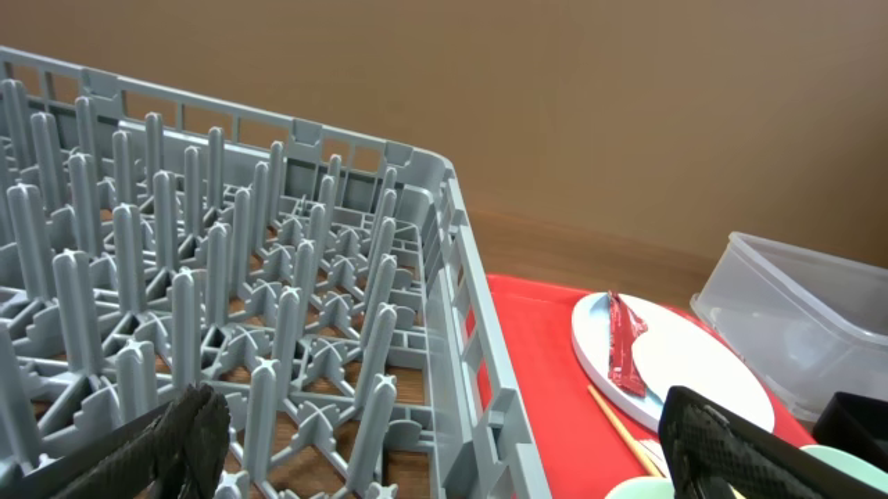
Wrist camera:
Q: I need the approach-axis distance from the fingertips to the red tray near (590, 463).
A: 0.143 m
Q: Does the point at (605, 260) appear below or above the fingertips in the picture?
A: above
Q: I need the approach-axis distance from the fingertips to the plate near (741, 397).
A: 0.234 m
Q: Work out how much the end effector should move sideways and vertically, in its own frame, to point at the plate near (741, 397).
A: 0.269 m right / 0.224 m down
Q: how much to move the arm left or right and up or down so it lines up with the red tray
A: 0.102 m right / 0.197 m down
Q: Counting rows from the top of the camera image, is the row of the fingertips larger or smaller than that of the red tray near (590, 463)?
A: smaller
